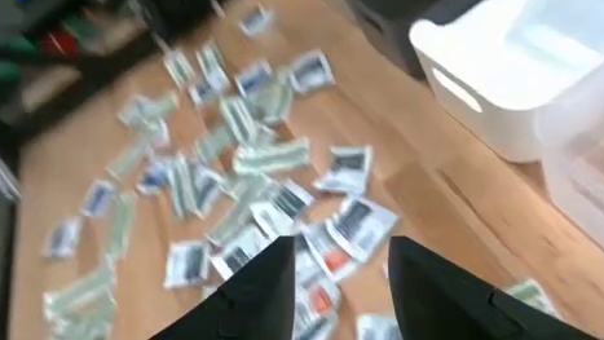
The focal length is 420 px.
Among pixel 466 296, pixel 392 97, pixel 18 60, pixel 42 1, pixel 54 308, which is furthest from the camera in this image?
pixel 42 1

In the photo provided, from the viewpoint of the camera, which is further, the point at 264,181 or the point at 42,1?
the point at 42,1

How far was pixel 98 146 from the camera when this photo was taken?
0.61 metres

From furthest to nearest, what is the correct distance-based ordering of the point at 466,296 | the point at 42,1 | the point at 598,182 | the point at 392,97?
1. the point at 42,1
2. the point at 392,97
3. the point at 598,182
4. the point at 466,296

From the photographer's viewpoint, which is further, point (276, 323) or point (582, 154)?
point (582, 154)

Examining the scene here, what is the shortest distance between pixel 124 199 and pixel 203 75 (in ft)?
0.66

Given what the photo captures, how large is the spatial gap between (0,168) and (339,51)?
560 millimetres

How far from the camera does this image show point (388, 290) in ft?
1.05

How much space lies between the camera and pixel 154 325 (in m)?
0.40

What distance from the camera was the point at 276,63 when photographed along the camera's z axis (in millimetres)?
538

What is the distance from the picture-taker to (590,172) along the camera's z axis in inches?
12.00

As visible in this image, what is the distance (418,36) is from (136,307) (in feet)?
1.19

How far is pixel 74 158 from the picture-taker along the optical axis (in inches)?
24.51

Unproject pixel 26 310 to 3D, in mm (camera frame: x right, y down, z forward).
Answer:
(-319, 164, 486)

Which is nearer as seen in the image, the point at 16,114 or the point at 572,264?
the point at 572,264

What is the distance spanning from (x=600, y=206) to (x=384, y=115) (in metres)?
0.20

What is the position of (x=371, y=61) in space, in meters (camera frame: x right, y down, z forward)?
(0.078, -0.120, 0.468)

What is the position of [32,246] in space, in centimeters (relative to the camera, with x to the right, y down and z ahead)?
(-35.0, 9.9, 54.8)

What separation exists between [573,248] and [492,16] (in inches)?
8.60

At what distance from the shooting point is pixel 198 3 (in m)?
0.68

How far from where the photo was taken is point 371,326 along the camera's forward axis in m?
0.31

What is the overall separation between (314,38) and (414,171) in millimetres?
250

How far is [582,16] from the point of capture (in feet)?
1.24
